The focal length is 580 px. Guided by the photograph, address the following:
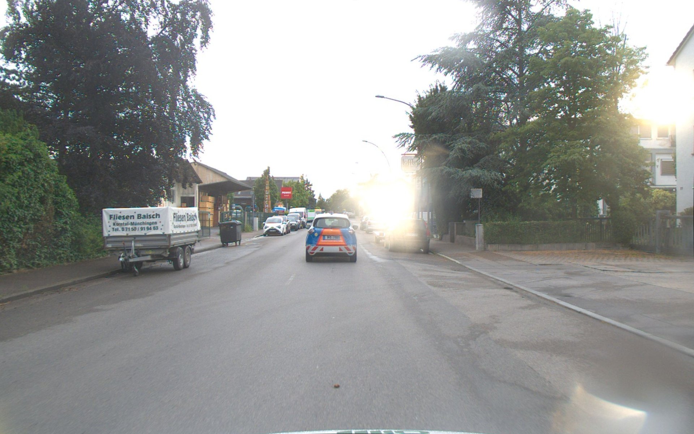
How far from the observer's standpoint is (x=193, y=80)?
82.8 ft

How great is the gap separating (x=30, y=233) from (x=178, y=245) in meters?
3.86

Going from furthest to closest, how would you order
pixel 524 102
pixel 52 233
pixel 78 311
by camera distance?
pixel 524 102
pixel 52 233
pixel 78 311

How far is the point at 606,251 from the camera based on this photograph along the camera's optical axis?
23435 mm

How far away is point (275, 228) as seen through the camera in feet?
155

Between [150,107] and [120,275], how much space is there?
838 cm

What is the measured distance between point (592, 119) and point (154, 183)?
1800 centimetres

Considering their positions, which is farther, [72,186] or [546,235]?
[546,235]

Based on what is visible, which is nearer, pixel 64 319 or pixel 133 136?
pixel 64 319

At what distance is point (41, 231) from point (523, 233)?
17.7 metres

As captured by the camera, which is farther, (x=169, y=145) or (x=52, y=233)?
(x=169, y=145)

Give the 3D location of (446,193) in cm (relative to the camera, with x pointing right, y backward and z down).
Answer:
(528, -3265, -105)

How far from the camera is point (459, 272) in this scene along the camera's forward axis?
1742 cm

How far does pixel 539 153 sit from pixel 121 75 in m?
17.8

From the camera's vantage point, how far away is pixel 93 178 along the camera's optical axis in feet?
70.6

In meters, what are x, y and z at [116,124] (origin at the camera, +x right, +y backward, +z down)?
(-9.38, -23.22, -3.37)

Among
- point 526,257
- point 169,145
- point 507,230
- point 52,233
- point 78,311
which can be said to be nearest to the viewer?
point 78,311

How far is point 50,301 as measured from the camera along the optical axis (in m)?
11.7

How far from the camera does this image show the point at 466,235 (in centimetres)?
3009

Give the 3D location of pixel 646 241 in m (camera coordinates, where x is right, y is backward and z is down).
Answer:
(11.96, -23.77, 1.09)

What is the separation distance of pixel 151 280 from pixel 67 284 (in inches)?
77.5

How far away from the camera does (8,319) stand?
934 cm

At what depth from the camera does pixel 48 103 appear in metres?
28.1
